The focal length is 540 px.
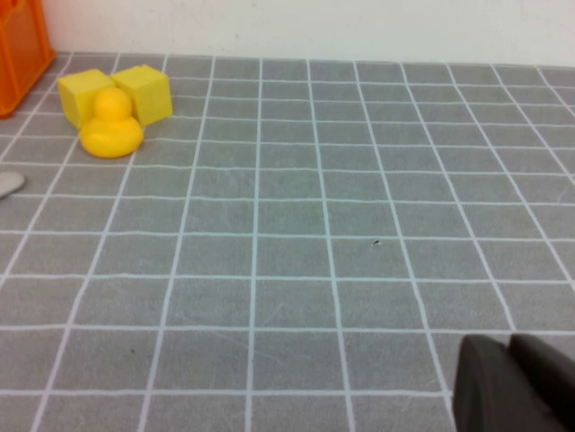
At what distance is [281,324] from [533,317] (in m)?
0.149

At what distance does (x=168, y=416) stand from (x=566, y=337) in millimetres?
225

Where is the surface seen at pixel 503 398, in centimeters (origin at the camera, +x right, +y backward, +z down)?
(3.5, -8.8, 2.7)

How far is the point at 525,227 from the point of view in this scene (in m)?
0.389

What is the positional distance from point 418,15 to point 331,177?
0.794ft

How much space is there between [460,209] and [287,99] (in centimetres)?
19.8

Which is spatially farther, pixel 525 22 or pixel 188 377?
pixel 525 22

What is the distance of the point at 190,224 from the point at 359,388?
159mm

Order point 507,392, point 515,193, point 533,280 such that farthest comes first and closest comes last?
point 515,193 → point 533,280 → point 507,392

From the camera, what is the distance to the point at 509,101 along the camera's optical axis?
533mm

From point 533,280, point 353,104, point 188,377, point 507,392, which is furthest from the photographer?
point 353,104

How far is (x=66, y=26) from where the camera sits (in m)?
0.541

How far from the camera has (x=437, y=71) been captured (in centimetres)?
57.2

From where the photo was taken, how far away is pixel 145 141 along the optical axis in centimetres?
44.0

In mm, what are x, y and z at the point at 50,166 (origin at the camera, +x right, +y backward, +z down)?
(-174, -408, -45)

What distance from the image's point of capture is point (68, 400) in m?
0.267

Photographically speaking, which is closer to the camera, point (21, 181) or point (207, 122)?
point (21, 181)

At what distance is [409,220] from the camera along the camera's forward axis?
387mm

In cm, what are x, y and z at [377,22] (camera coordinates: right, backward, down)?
(9.3, -55.7, -20.8)

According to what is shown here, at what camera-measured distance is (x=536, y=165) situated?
1.478ft

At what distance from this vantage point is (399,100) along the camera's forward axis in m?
0.522

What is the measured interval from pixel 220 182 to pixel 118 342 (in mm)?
153
